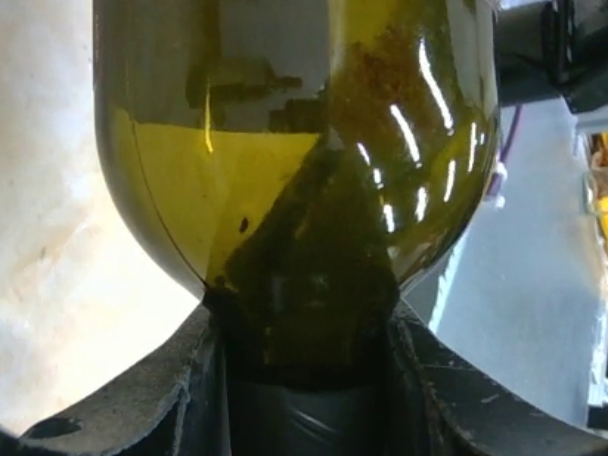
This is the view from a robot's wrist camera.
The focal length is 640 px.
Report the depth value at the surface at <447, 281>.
Depth: 15.7 in.
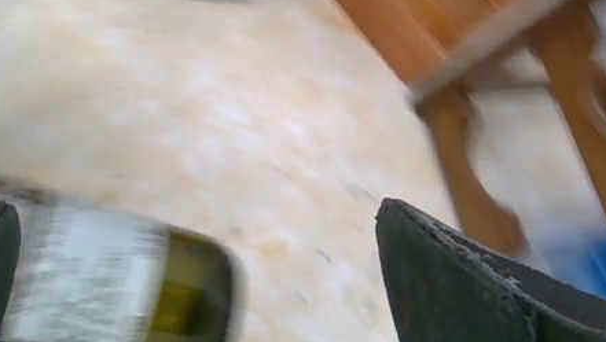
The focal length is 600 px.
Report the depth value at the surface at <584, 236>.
Depth: 20.5 in.
